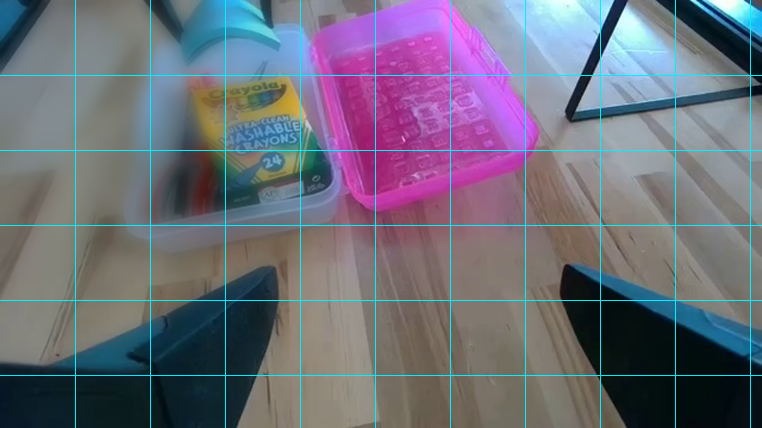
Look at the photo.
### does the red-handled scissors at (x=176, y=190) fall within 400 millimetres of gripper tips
yes

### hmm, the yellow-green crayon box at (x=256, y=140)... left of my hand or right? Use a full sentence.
Compared with the jaws, the yellow-green crayon box at (x=256, y=140) is off to the left.

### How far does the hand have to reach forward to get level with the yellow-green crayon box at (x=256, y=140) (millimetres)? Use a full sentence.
The remaining forward travel before the fingers are even with the yellow-green crayon box at (x=256, y=140) is 163 millimetres.

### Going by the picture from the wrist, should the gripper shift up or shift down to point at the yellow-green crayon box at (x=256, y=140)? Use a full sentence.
In my own camera frame, to point at the yellow-green crayon box at (x=256, y=140) I have to go up.

